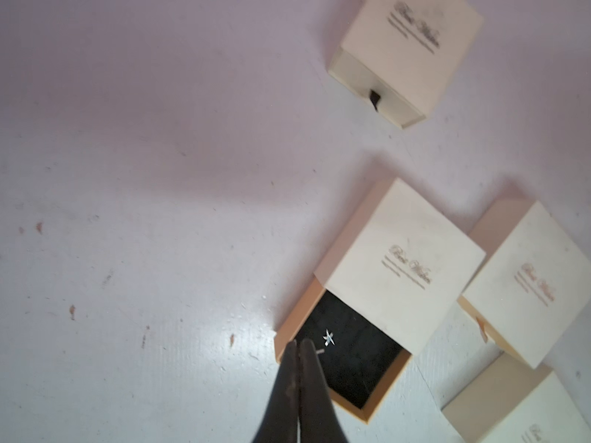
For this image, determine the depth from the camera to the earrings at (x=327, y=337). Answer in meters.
It's 0.195 m away.

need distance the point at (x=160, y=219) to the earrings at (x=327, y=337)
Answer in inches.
I get 6.1 in.

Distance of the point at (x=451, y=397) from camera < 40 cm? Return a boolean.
true

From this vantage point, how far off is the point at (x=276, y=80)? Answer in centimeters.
It's 19.6 cm away.

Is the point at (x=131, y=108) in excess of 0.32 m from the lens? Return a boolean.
false

